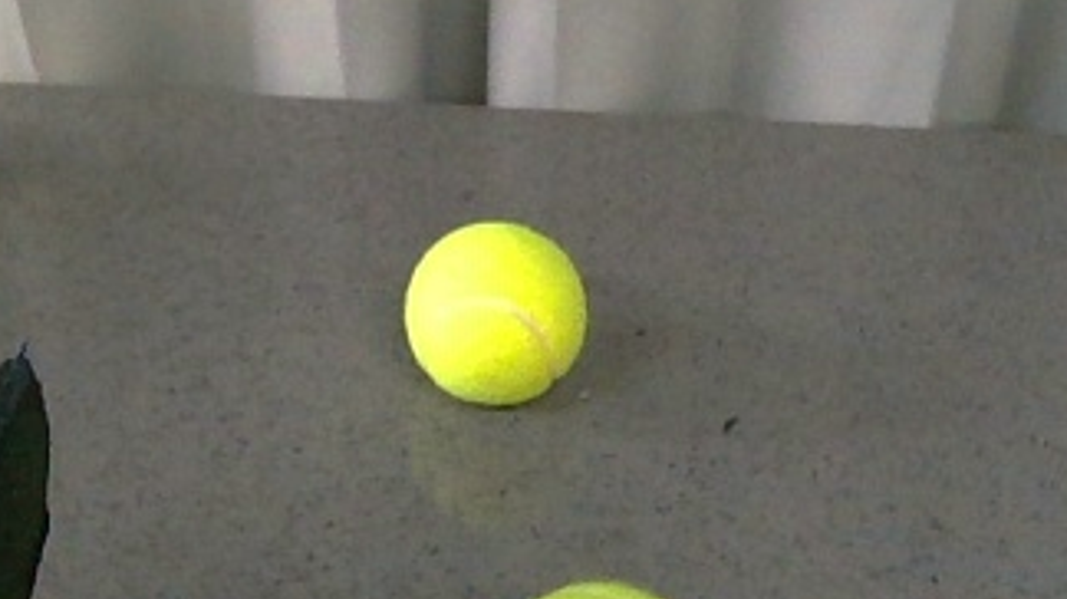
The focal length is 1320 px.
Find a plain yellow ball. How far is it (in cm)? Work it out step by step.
Position in the image: (498, 307)
Opposite edges: (495, 222), (495, 403)
Span in the image = 403 - 222 = 181 px
Real span ~ 6.6 cm
Depth = focal length * real span / span in the image = 1320 * 6.6 / 181 = 48.1 cm
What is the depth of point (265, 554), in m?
0.43
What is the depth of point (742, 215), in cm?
60.7
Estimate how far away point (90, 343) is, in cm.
52.6
